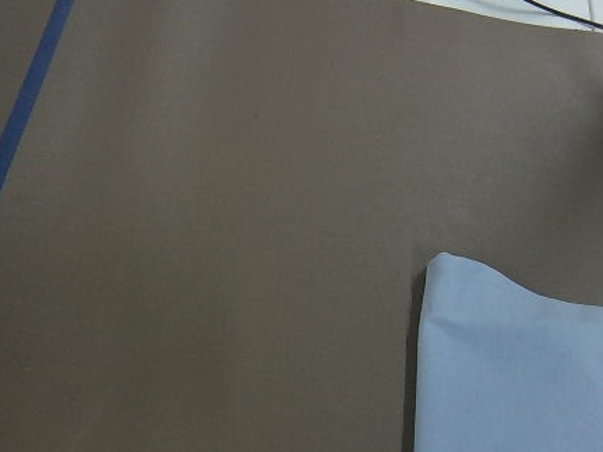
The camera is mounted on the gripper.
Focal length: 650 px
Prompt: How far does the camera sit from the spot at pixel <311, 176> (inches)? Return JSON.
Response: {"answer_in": 13.8}

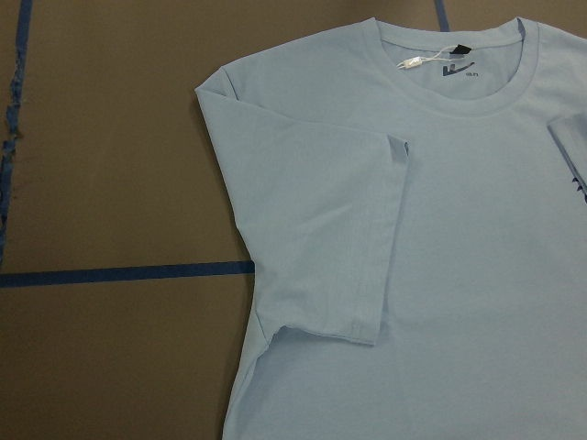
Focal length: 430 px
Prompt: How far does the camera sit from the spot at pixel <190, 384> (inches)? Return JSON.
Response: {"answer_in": 12.1}

